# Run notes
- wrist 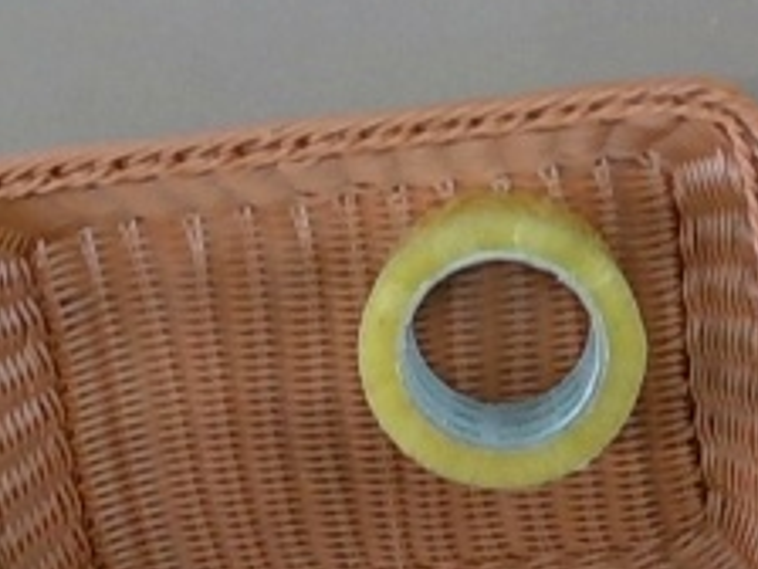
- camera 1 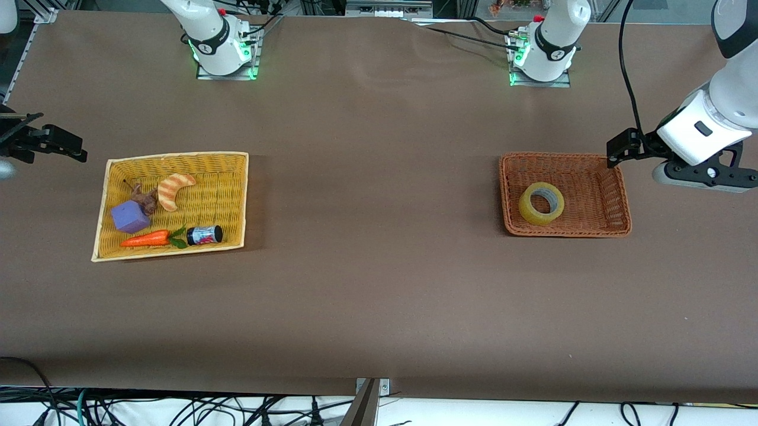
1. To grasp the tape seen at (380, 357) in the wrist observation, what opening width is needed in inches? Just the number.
4.4
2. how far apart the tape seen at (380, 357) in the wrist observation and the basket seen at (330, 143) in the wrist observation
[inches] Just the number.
3.3
